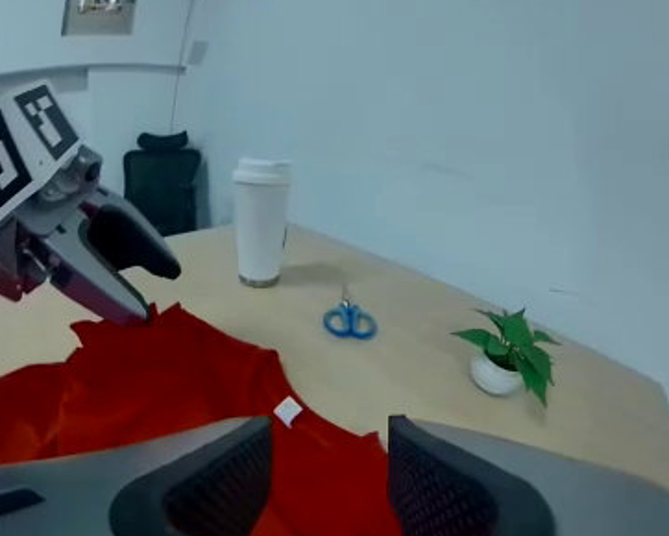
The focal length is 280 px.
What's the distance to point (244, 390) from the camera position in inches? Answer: Point (244, 390) sits about 9.4 inches away.
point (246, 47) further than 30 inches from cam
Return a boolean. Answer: true
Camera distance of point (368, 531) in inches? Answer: That's 5.6 inches.
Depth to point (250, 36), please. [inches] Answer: Looks like 42.6 inches.
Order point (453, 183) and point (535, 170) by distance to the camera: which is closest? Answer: Point (535, 170) sits closer.
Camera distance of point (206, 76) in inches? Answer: Looks like 59.1 inches.
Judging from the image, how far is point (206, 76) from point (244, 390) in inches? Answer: Close to 77.8 inches.
